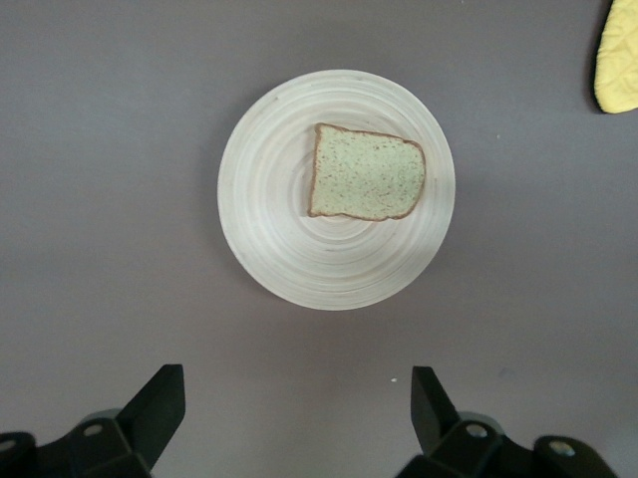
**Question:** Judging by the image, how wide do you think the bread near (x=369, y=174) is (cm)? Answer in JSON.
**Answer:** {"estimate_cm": 14.2}

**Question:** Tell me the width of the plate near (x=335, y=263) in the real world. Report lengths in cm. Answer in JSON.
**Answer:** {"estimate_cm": 30.3}

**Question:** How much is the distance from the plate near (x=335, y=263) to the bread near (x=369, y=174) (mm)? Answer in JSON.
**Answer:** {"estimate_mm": 128}

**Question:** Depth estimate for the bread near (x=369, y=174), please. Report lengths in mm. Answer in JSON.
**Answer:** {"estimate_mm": 488}

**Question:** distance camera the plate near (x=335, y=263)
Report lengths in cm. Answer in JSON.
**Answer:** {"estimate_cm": 52.8}

